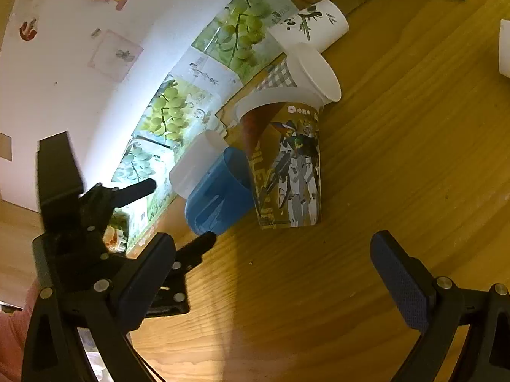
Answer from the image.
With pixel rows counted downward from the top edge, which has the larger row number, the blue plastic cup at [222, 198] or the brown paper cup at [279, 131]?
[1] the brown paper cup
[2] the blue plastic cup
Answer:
2
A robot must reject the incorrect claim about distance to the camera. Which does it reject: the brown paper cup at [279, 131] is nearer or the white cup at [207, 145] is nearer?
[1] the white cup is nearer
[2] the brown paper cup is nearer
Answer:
1
